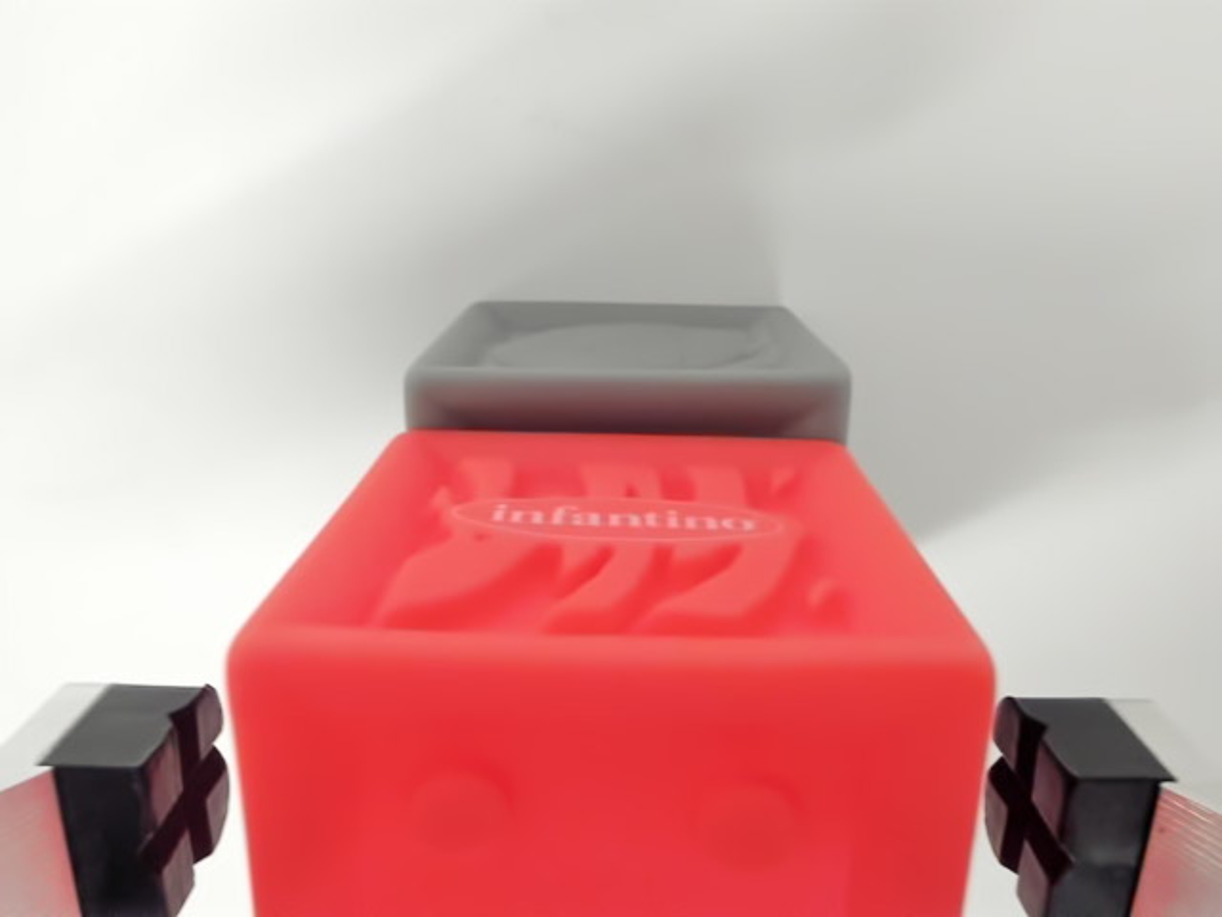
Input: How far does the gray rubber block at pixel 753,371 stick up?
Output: 5.2 cm
